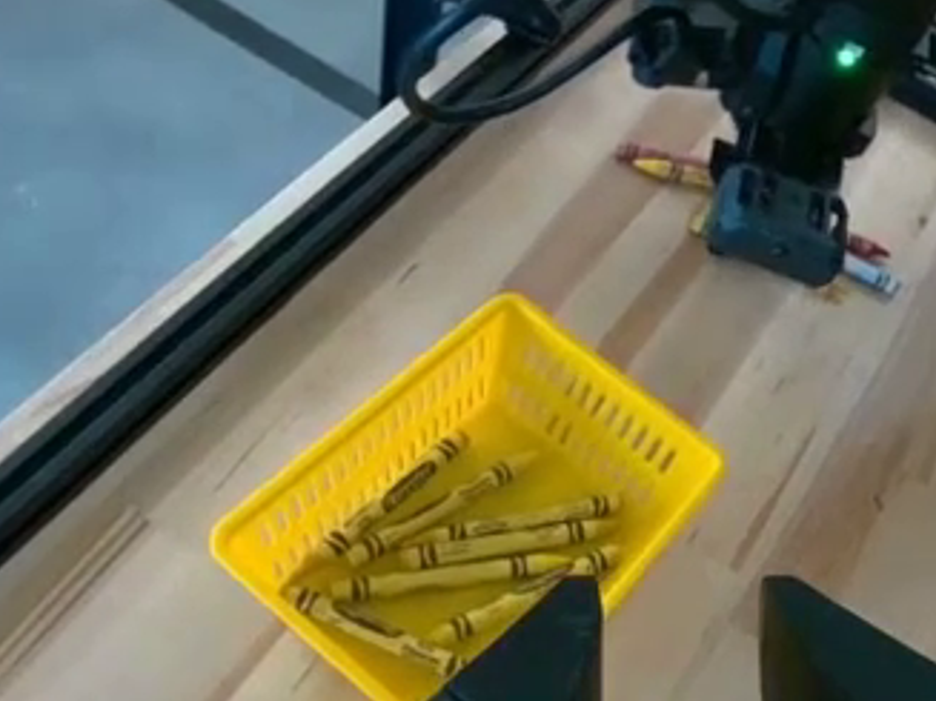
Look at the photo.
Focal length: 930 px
Prompt: In this image, is the crayon at <379, 542> less than 20 inches from the tips of the fingers? Return a boolean.
Response: True

Prompt: How far does the arm still need to advance before the fingertips are even with the yellow bin at <513, 384> in inches?
Response: 11.1 inches

Prompt: How far should you strafe to line up with the yellow bin at <513, 384> in inches?
Response: Left by 1.9 inches

